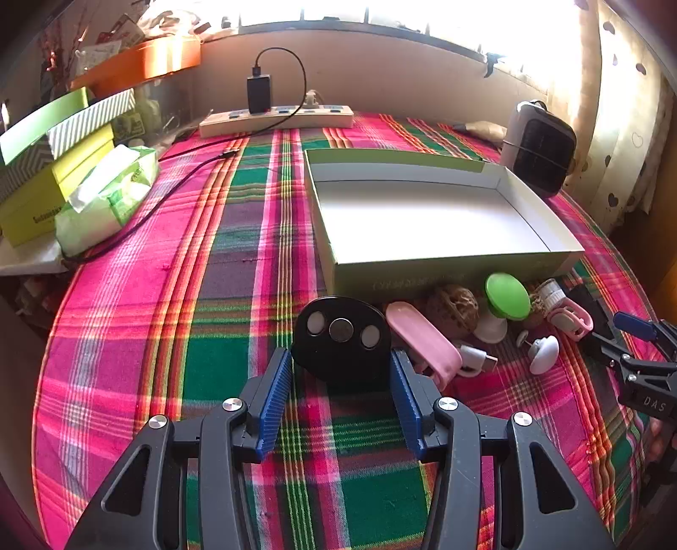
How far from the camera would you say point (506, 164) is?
Maybe 28.5 cm.
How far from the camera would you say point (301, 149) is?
Maybe 29.0 cm.
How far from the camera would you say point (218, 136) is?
Maybe 33.9 cm.
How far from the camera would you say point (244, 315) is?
Maybe 14.1 cm.
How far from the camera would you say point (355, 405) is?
Maybe 11.5 cm.
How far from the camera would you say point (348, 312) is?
Maybe 11.4 cm.
